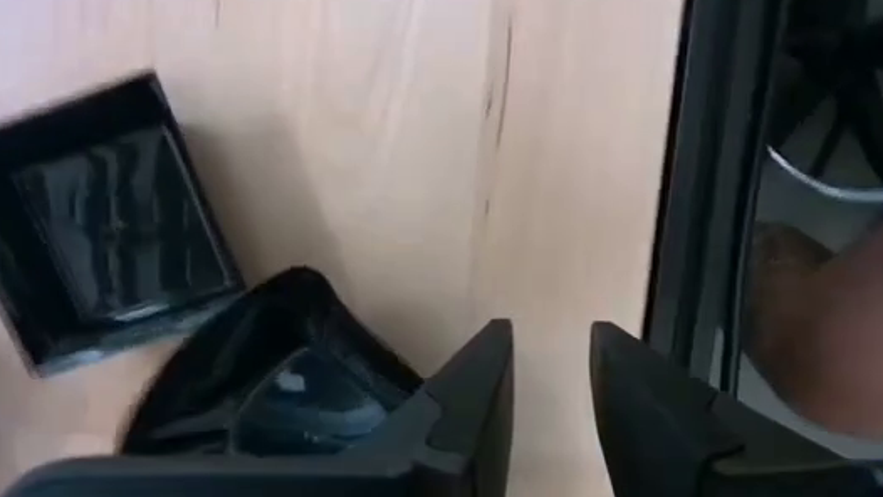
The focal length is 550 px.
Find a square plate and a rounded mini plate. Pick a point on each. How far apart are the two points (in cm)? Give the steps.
Square plate: at (111, 215), depth ≈ 14.7 cm
Rounded mini plate: at (256, 393), depth ≈ 13.8 cm
Difference in the image plane ≈ 6.4 cm
Depth difference = 14.7 − 13.8 = 0.9 cm
Total distance = √(difference in the image plane² + depth difference²) = √(6.4² + 0.9²) = 6.5 cm
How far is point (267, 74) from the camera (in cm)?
14.8
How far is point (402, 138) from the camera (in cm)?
15.2
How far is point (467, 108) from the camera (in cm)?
15.2
